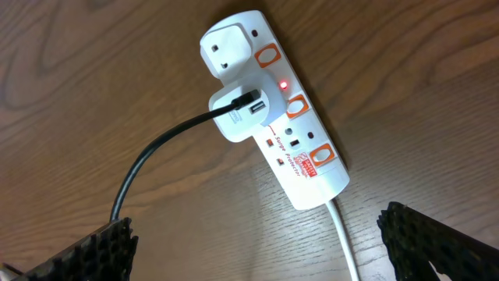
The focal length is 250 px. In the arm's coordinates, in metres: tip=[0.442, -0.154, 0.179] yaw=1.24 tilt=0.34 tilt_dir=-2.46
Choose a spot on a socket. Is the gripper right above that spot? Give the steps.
Socket: at (299, 137)
Spot straight below the gripper: (296, 135)
Offset right in the picture ≈ 0.002 m
Offset up in the picture ≈ -0.003 m
Picture right, in the arm's axes = (cos(yaw), sin(yaw)) = (cos(1.24), sin(1.24)) = (0.325, 0.946)
Picture up, in the arm's axes = (-sin(yaw), cos(yaw)) = (-0.946, 0.325)
Move = offset right × picture right + offset up × picture up = 0.002 × (0.325, 0.946) + (-0.003) × (-0.946, 0.325) = (0.003, 0.001) m
Goal = tip + move = (0.442, -0.154) + (0.003, 0.001) = (0.445, -0.153) m
Length of the move = √(0.003² + 0.001²) = 0.003 m
Lined up (within 0.02 m)? 0.003 < 0.02, so yes
